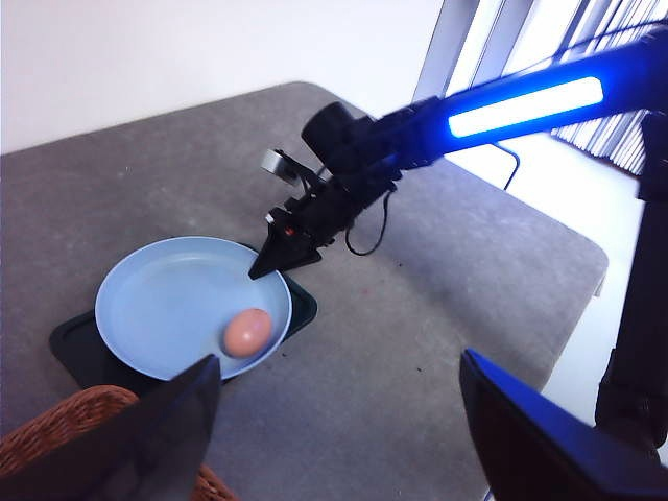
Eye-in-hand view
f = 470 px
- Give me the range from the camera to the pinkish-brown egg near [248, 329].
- Depth: 0.523m.
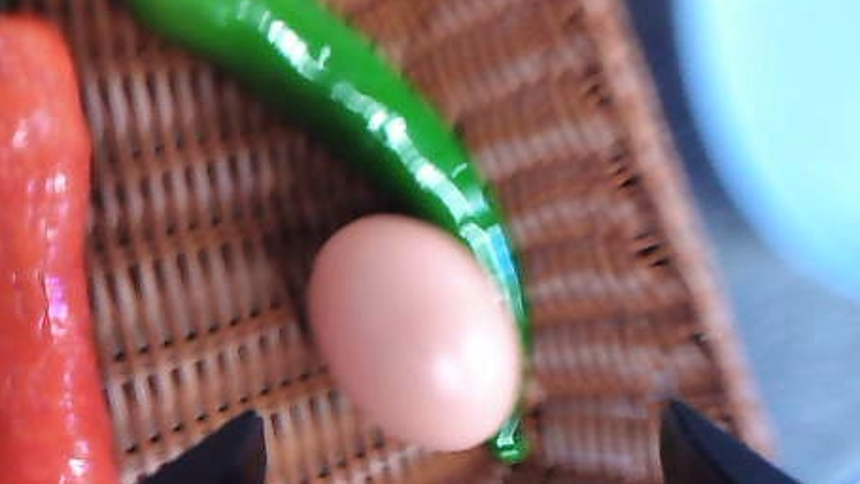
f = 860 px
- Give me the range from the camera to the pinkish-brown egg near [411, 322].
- Depth: 0.191m.
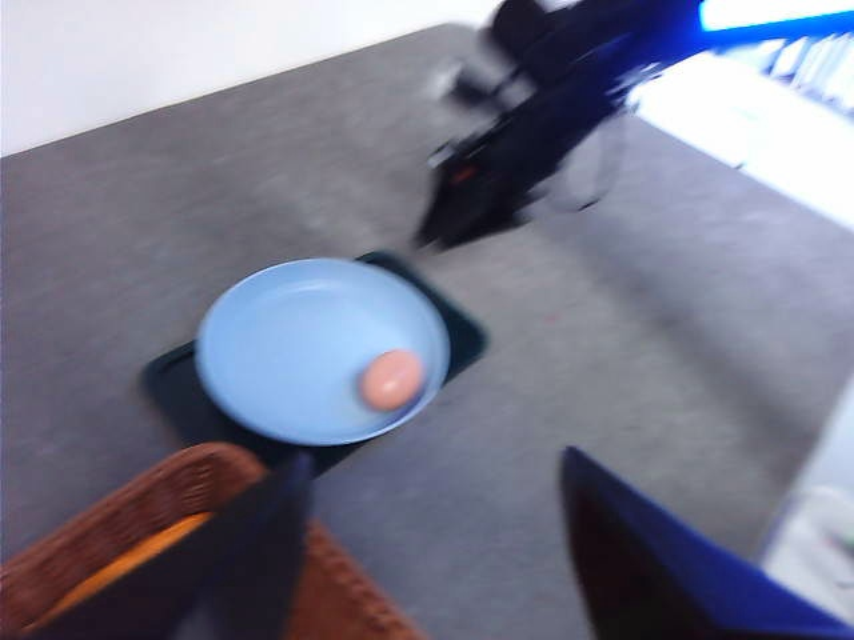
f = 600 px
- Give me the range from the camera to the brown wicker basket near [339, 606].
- Depth: 0.363m.
